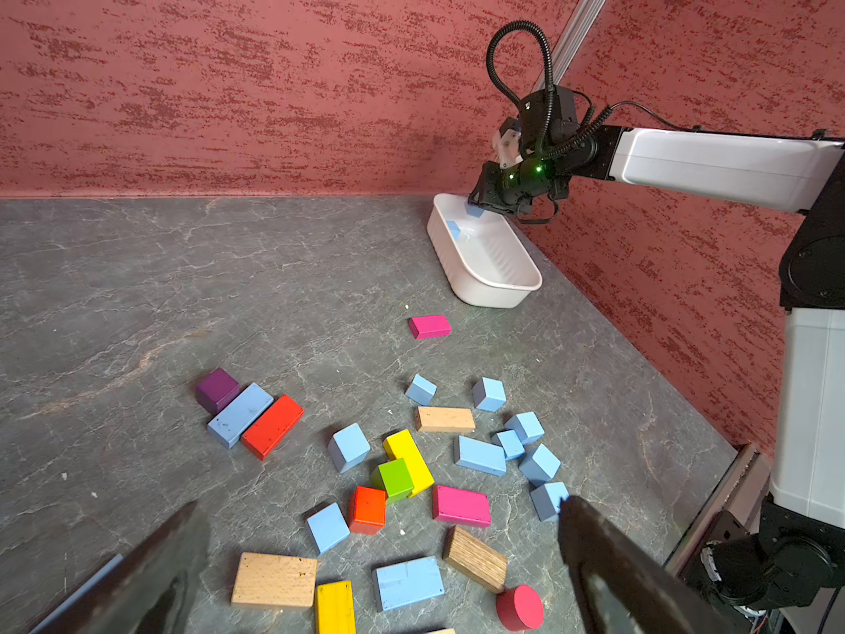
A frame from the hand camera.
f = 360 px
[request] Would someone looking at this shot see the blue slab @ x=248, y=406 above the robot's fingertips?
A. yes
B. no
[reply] A. yes
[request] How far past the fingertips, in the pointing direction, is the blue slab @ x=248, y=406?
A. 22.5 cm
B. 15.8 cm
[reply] A. 22.5 cm
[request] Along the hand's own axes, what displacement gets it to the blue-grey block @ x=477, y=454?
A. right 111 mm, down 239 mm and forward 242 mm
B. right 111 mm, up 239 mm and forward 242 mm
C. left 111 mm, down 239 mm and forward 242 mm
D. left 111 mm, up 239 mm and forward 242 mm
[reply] A. right 111 mm, down 239 mm and forward 242 mm
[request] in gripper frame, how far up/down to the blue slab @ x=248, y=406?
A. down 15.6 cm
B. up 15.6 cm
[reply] A. down 15.6 cm
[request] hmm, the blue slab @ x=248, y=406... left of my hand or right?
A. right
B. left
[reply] B. left
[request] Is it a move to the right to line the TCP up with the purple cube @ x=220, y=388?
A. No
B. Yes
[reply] A. No
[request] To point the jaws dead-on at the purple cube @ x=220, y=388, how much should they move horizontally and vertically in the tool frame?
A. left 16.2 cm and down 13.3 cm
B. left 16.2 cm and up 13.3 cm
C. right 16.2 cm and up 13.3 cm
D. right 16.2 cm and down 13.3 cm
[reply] A. left 16.2 cm and down 13.3 cm
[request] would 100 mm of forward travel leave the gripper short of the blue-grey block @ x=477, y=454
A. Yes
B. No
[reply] A. Yes
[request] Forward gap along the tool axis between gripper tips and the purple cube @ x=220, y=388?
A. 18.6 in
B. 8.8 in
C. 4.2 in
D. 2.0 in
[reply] B. 8.8 in
